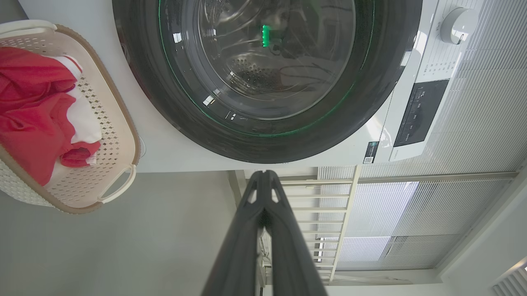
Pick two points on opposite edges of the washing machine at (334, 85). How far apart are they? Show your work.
Actual size ≈ 60.9 cm
Endpoints: (140, 85), (449, 85)
Size in the image = 449 - 140 = 309 px
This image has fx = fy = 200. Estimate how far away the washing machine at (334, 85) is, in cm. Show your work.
Depth = focal length × actual size / size in the image = 200 × 60.9 / 309 = 39.4 cm
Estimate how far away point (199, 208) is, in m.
1.092
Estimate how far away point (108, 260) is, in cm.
51.1
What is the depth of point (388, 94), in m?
0.353
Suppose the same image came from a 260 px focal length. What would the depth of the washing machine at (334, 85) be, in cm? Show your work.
Depth = focal length × actual size / size in the image = 260 × 60.9 / 309 = 51.2 cm
